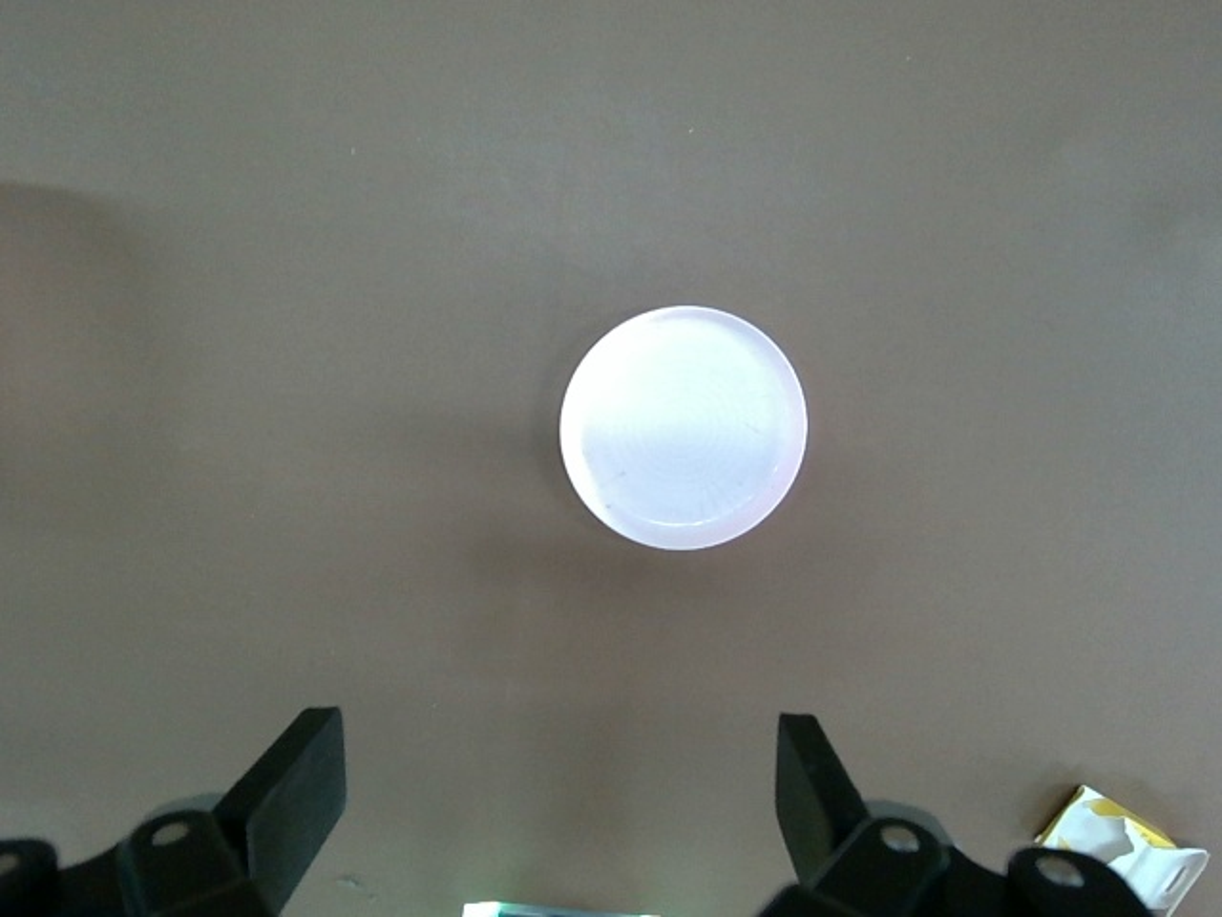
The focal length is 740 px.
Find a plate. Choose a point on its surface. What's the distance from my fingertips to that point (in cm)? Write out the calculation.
Where the fingertips would meet: at (567, 730), depth ~ 16.4 cm
Plate: at (684, 405), depth ~ 56.1 cm
Ahead = object depth - fingertip depth = 56.1 - 16.4 = 39.7 cm
Right of the fingertips ~ 6.3 cm
Down from the fingertips ~ -10.2 cm
Straight-line distance = sqrt(ahead**2 + right**2 + down**2) = sqrt(39.7**2 + 6.3**2 + (-10.2)**2) = 41.5 cm
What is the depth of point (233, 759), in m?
0.624
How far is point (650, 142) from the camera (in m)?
0.523
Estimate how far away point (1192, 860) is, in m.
0.640
